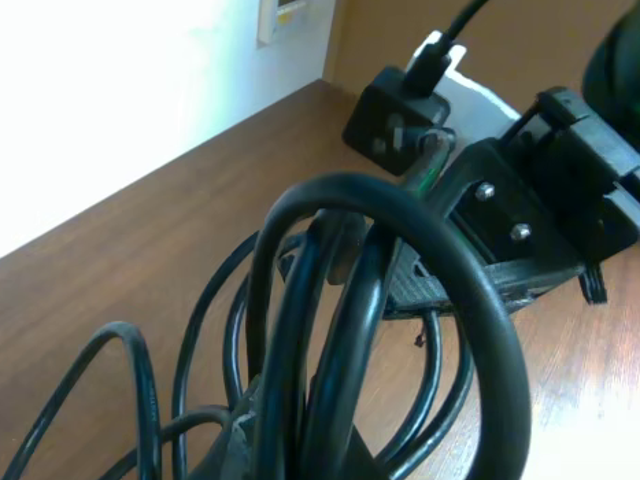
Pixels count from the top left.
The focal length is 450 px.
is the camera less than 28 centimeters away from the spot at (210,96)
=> no
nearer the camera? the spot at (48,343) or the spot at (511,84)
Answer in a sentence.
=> In the comparison between the spot at (48,343) and the spot at (511,84), the closer to the camera is the spot at (48,343).
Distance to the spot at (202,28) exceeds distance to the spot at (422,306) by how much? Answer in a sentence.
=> The distance from the camera to the spot at (202,28) exceeds that to the spot at (422,306) by 44.9 centimeters.
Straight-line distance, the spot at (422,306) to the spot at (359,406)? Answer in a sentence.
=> Between the spot at (422,306) and the spot at (359,406), the distance is 34.1 centimeters.
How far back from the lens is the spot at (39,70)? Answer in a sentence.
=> In this image, the depth of the spot at (39,70) is roughly 45.1 centimeters.
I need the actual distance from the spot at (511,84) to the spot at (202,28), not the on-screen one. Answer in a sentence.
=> The spot at (202,28) lies at a distance from the spot at (511,84) of about 52.5 centimeters.
